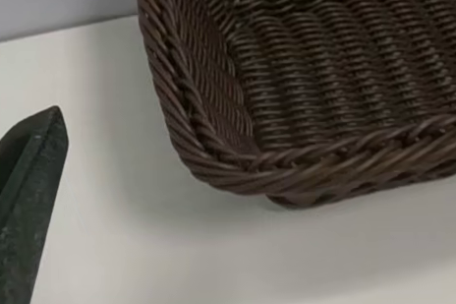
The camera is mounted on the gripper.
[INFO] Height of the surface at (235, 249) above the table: 0.0 centimetres
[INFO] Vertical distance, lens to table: 30.1 centimetres
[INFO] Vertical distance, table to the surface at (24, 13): 2.0 centimetres
